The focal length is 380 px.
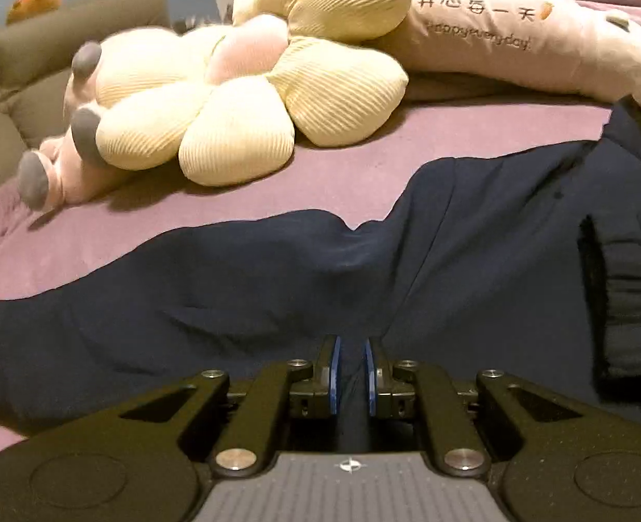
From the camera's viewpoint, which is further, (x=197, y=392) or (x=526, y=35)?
(x=526, y=35)

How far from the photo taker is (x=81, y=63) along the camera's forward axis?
583 millimetres

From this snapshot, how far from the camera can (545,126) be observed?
0.36 metres

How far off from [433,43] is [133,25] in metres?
1.38

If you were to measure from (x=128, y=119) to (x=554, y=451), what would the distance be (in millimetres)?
513

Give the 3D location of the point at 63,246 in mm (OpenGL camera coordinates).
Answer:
(-352, 17, -441)

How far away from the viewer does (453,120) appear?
1.424ft

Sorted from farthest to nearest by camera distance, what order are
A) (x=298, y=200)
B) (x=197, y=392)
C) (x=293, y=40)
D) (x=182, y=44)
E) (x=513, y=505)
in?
(x=182, y=44), (x=293, y=40), (x=298, y=200), (x=197, y=392), (x=513, y=505)

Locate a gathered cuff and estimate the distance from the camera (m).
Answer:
(625, 297), 0.124 m

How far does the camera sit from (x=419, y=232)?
0.20m

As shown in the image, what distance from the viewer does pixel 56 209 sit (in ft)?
1.93

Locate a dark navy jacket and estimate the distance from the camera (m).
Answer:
[475,245], 0.190 m

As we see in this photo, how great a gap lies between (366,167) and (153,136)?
0.26m

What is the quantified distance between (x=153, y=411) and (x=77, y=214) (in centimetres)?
58.6

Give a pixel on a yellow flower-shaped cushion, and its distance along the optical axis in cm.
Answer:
(252,106), 43.6 cm

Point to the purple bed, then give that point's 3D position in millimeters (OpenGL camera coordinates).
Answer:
(137,214), at (-230, 57, -443)

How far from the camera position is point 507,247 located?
18.5 centimetres

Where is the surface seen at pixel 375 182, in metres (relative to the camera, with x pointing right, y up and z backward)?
(0.051, 0.074, -0.355)

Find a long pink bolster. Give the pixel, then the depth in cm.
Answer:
[526, 42], 37.8 cm

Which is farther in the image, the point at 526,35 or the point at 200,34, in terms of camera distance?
the point at 200,34

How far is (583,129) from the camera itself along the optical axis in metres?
0.34

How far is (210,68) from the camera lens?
21.14 inches
